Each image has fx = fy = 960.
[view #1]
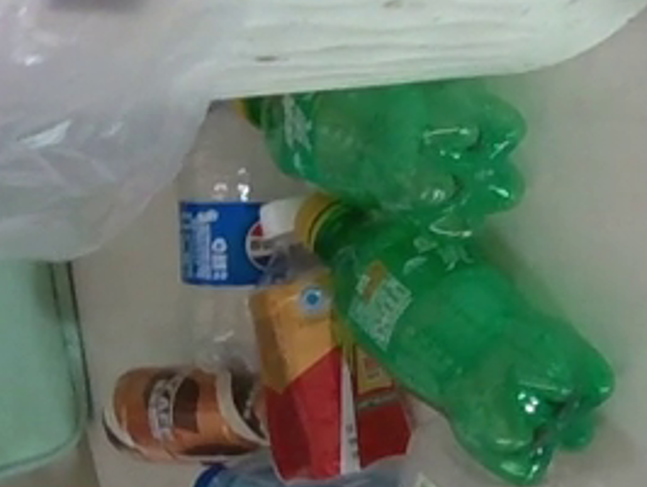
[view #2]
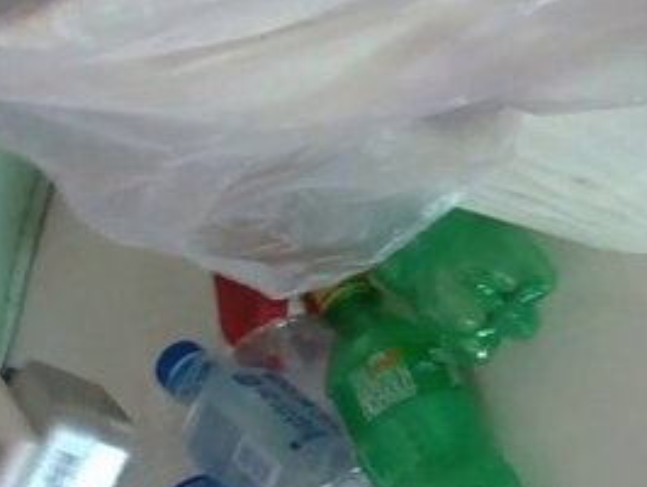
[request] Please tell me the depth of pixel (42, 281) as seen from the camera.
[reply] 732 millimeters
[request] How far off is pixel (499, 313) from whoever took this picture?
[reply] 409 millimeters
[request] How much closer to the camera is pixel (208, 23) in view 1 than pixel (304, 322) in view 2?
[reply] 279 millimeters
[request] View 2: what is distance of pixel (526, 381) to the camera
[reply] 434 millimeters
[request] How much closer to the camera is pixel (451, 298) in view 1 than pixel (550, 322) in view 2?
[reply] 75 millimeters
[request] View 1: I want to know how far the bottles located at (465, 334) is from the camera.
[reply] 351 millimeters
